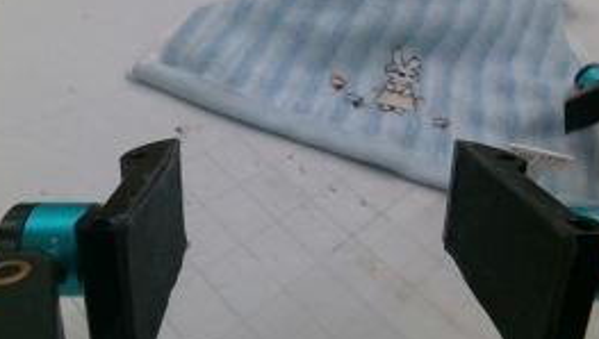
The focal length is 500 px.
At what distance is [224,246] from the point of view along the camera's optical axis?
0.186 metres

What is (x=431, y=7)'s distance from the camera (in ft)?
1.033

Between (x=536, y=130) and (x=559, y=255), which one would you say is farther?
(x=536, y=130)

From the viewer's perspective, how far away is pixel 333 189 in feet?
0.724

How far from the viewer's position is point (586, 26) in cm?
42.5

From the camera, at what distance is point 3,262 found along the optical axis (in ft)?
0.212

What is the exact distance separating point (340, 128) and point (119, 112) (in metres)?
0.108

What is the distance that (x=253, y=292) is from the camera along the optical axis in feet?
0.576

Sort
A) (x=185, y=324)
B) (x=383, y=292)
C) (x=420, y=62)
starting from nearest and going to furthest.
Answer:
(x=185, y=324) → (x=383, y=292) → (x=420, y=62)

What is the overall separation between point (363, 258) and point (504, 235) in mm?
114

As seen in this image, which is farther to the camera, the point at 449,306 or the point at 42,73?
the point at 42,73

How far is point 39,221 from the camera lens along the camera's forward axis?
0.251 ft

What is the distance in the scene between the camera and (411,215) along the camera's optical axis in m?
0.219

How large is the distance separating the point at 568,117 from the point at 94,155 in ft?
0.757

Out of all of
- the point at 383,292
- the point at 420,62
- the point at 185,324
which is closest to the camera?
the point at 185,324

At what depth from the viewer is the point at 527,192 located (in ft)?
0.269

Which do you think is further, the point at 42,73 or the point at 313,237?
the point at 42,73

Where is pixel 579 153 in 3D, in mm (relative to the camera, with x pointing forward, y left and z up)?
(276, -151, 9)

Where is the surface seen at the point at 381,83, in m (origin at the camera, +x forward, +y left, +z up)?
(0.292, -0.048, 0.051)

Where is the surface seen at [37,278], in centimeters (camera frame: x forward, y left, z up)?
(6.2, 3.4, -1.4)

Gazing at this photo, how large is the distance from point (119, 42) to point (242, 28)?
0.070 metres

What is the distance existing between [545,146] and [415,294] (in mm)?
137

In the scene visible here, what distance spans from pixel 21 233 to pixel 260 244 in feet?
0.393
